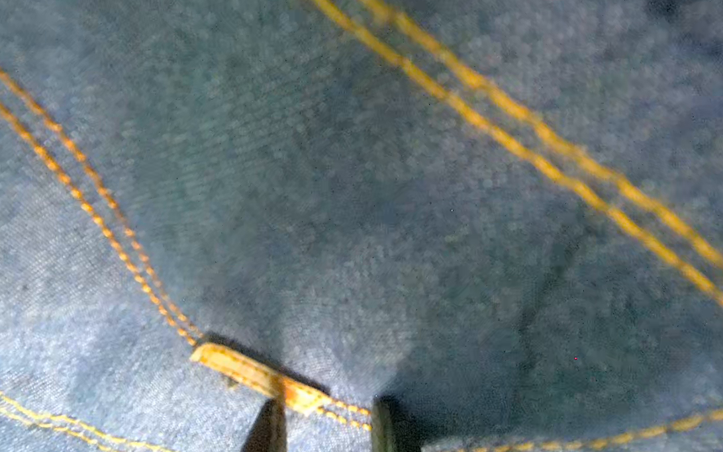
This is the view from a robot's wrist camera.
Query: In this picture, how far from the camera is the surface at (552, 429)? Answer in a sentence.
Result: In this image, the depth of the surface at (552, 429) is roughly 8.3 cm.
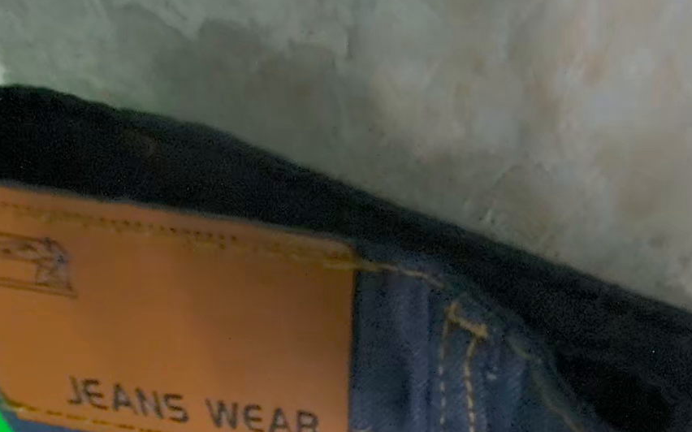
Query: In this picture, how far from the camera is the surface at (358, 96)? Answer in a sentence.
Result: In this image, the depth of the surface at (358, 96) is roughly 10.4 cm.
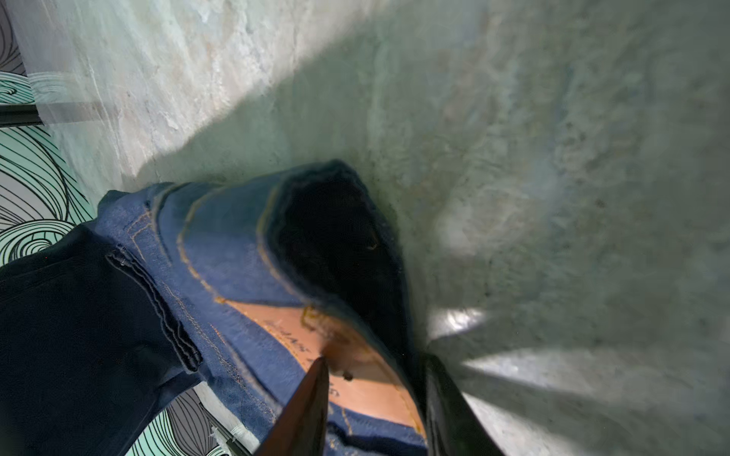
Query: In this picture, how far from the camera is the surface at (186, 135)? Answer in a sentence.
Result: In this image, the depth of the surface at (186, 135) is roughly 15.0 cm.
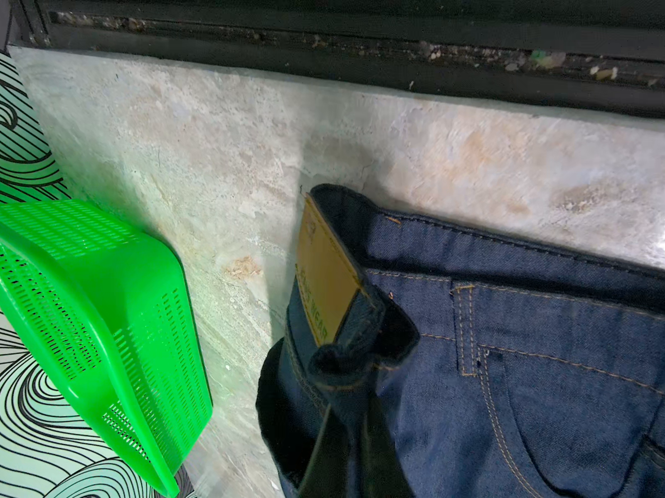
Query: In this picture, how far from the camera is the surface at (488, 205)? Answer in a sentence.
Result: In this image, the depth of the surface at (488, 205) is roughly 13.5 cm.
